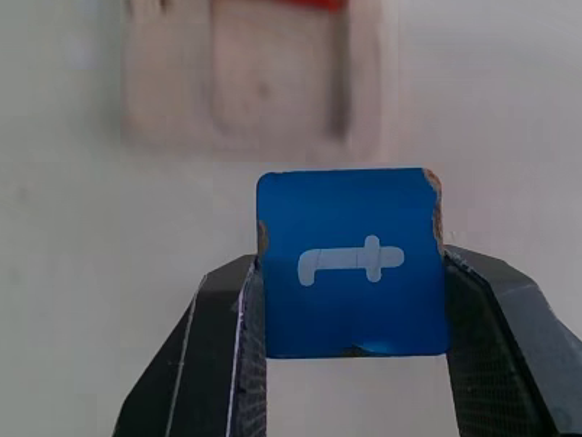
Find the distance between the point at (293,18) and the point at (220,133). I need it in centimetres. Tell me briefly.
Between the point at (293,18) and the point at (220,133), the distance is 3.5 centimetres.

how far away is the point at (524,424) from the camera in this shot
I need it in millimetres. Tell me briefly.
The range from the camera to the point at (524,424) is 61 millimetres.

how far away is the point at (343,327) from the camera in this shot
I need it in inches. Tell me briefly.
The estimated depth of the point at (343,327) from the camera is 3.6 inches.

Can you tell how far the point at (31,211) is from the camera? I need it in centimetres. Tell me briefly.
The point at (31,211) is at a depth of 12.3 centimetres.

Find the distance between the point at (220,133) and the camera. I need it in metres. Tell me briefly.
Seen from the camera, the point at (220,133) lies at a depth of 0.130 metres.

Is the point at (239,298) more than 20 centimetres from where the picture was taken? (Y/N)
N

